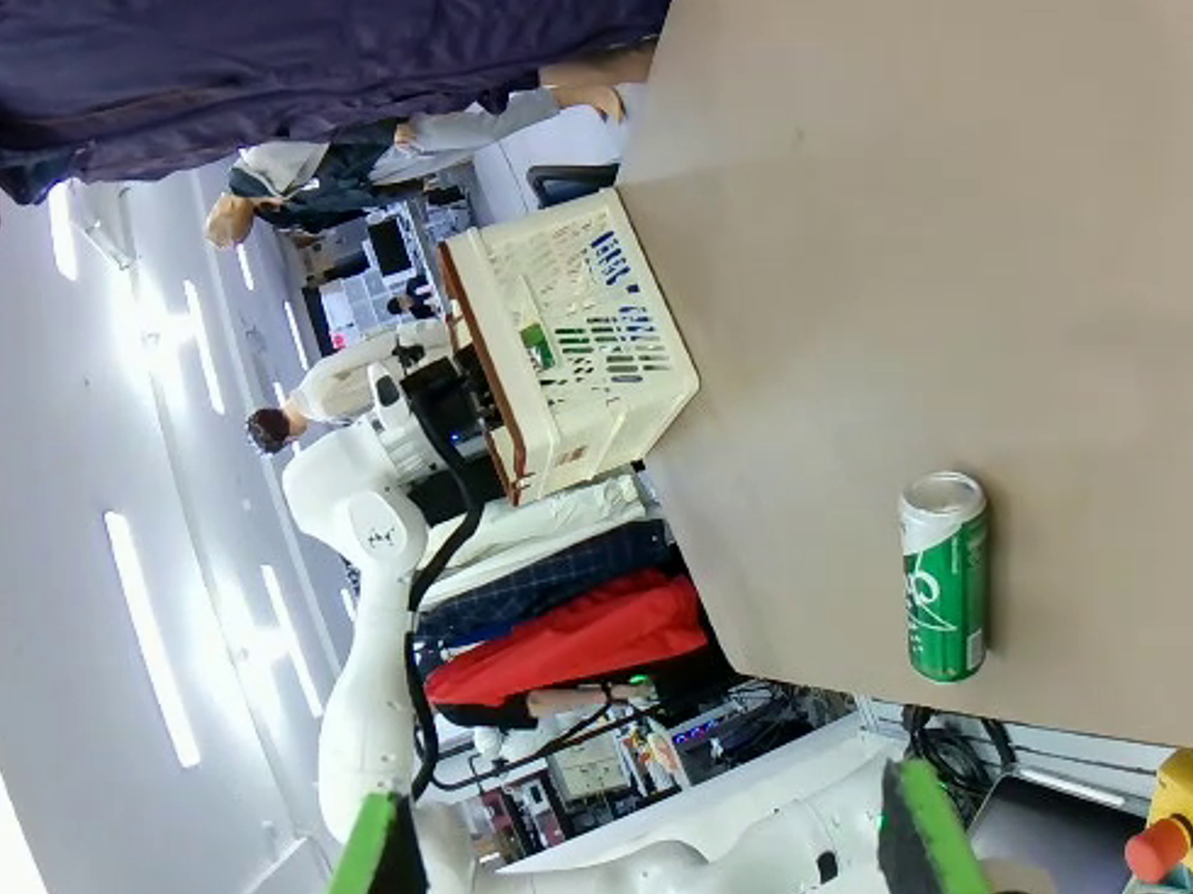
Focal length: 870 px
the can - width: 0.050 m.
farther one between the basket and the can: The basket.
